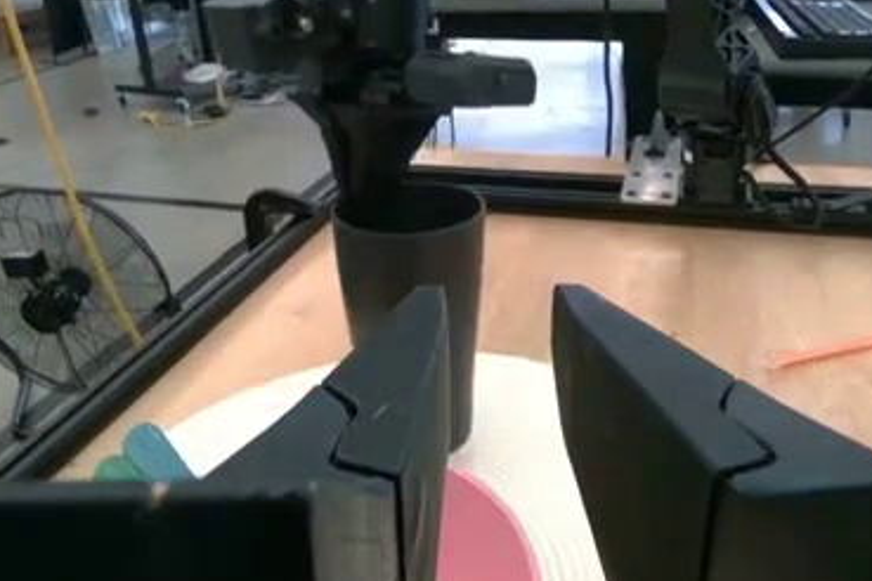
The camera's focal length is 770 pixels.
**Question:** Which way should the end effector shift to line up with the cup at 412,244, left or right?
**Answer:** left

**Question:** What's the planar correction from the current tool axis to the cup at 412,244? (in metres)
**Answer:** 0.016m left; 0.103m down

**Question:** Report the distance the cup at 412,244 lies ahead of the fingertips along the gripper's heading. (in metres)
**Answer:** 0.246m

